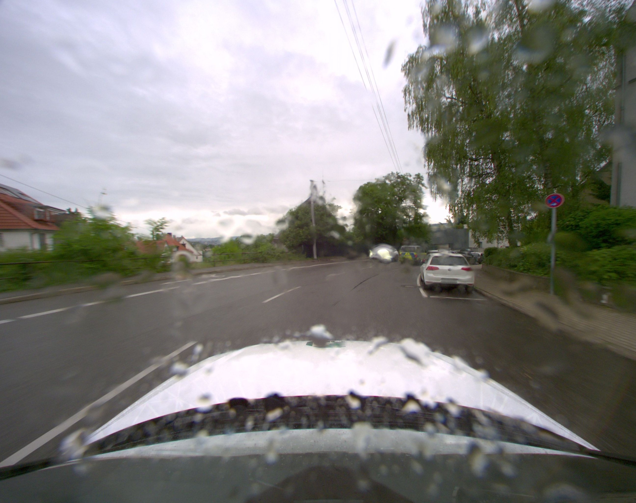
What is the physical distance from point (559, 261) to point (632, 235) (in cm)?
155

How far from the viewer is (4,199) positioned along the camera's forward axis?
86.7 ft

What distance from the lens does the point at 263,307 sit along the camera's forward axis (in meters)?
6.34

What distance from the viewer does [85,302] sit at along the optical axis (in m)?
6.45

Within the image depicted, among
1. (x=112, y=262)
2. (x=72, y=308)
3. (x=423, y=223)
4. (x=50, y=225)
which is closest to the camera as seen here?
(x=72, y=308)

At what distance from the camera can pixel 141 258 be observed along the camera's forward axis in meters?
12.3

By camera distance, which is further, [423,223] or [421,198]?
[423,223]

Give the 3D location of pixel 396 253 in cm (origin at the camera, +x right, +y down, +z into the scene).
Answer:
(901, 35, 2883)

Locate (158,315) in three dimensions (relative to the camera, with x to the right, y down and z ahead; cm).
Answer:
(-369, 145, 536)

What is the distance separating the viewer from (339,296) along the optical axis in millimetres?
7942

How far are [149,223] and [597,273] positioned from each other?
17.5 m

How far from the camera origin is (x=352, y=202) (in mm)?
40711

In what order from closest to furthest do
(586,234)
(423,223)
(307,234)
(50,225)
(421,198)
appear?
(586,234)
(307,234)
(50,225)
(421,198)
(423,223)

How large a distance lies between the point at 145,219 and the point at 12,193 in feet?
122

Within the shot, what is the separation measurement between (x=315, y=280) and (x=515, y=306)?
7498 millimetres

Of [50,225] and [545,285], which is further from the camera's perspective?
[50,225]

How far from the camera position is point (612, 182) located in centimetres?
1156

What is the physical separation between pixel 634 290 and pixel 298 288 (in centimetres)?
853

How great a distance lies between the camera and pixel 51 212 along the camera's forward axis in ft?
103

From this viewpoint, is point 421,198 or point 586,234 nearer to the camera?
point 586,234

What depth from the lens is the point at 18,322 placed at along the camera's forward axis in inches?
188

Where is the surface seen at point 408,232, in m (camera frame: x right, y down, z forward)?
(15.02, -3.05, 41.32)

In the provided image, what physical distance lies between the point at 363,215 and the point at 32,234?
4052cm
